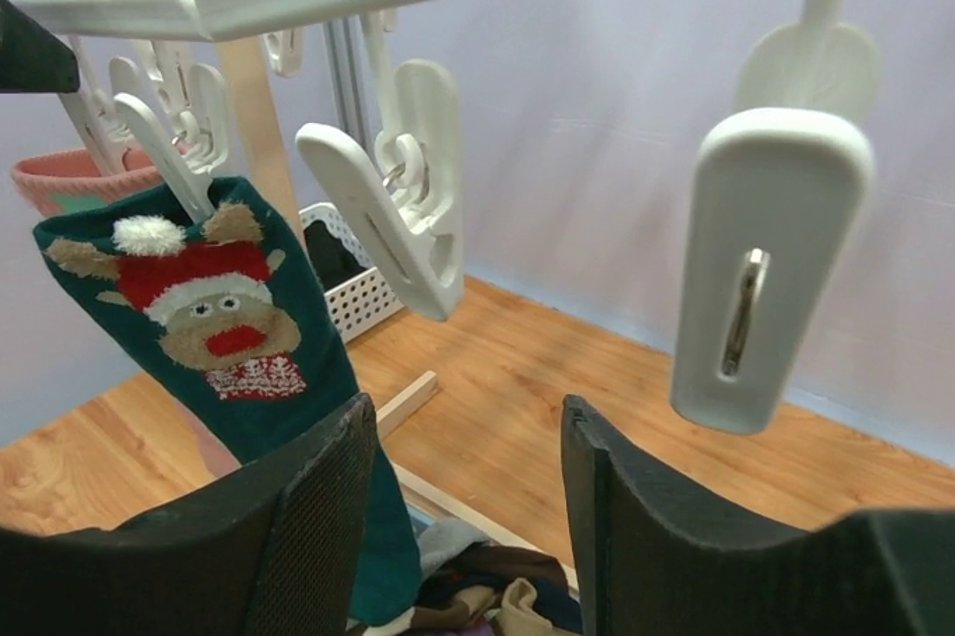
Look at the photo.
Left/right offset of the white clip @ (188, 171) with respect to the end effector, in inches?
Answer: left by 3.5 inches
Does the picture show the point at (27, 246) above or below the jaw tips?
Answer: above
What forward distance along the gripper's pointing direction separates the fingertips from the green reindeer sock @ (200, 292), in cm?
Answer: 6.3 centimeters
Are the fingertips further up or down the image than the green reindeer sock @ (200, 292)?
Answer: down
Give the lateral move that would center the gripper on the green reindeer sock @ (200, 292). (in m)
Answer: left by 0.096 meters
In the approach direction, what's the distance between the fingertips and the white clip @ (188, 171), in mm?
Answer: 77 millimeters
